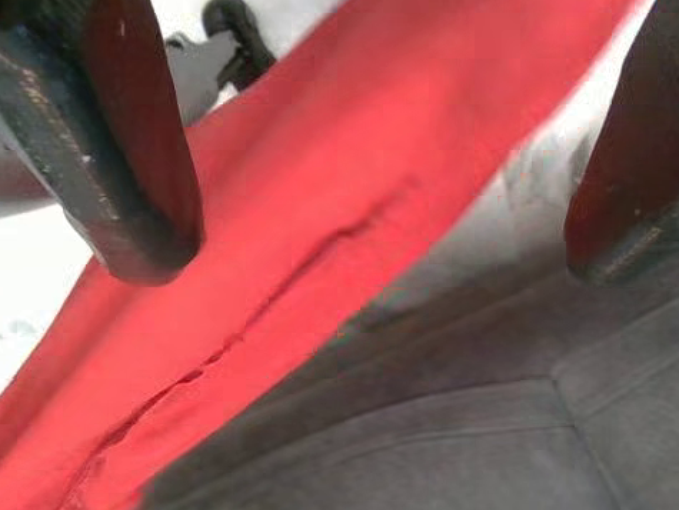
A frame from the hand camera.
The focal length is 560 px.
Give me the range from the camera to the point at column 376, row 395.
Answer:
approx. 55.7 cm
What's the depth of the point at column 358, row 453 in this frame?
Answer:
approx. 51.9 cm
Depth to the point at column 143, row 190, please.
Answer:
approx. 7.1 cm
